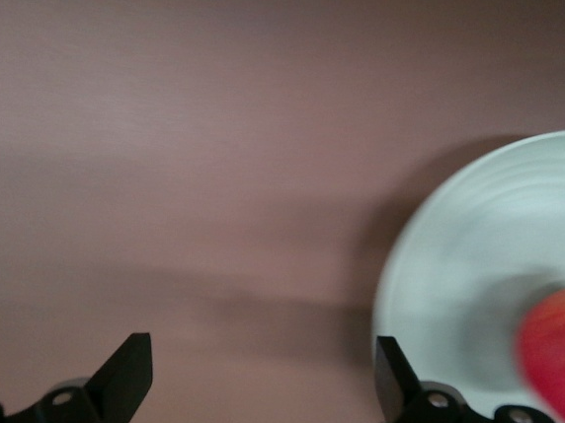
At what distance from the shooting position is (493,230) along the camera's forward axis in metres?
0.24

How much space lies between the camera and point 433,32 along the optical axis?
0.759 feet

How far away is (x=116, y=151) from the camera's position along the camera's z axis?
0.24 metres

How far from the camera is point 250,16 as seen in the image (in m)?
0.23

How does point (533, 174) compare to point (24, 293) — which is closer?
point (533, 174)

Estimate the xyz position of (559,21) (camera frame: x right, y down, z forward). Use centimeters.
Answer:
(17.1, -11.8, 22.8)

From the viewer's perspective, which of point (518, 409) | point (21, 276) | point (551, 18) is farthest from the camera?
point (21, 276)

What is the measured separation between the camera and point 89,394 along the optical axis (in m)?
0.11

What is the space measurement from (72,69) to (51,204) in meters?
0.09

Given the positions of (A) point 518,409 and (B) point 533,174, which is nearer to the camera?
(A) point 518,409

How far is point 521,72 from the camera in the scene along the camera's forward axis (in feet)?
0.76

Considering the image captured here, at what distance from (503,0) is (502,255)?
6.26 inches

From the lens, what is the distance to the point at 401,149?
23.9cm

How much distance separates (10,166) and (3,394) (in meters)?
0.16

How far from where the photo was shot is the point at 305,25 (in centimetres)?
23.4

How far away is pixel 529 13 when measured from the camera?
22.8 cm

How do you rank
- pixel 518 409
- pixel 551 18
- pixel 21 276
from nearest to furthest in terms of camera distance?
pixel 518 409 → pixel 551 18 → pixel 21 276

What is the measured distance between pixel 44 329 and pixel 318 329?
183mm

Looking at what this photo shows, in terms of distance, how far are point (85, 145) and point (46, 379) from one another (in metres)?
0.16

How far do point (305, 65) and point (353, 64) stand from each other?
30 mm

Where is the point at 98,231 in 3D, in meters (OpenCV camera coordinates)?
(-0.120, 0.013, 0.251)

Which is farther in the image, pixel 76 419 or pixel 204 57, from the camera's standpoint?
pixel 204 57

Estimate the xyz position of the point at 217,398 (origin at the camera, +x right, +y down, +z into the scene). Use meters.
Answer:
(-0.044, 0.127, 0.260)
